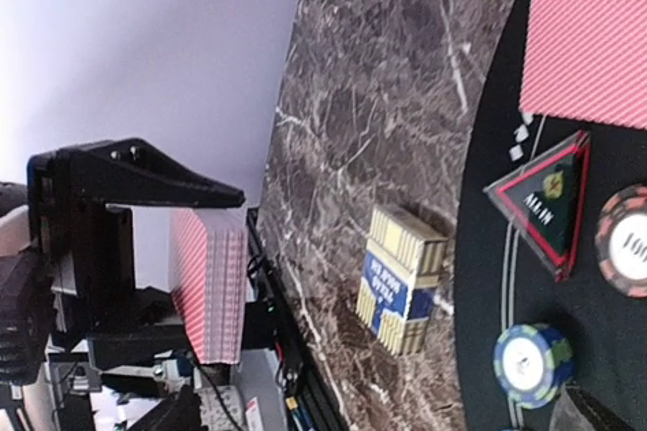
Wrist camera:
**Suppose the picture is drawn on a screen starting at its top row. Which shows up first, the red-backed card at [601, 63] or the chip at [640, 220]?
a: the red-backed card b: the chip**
a: the red-backed card

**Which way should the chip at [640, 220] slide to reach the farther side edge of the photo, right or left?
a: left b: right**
a: left

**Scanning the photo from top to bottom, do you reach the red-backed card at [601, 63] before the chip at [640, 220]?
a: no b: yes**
b: yes

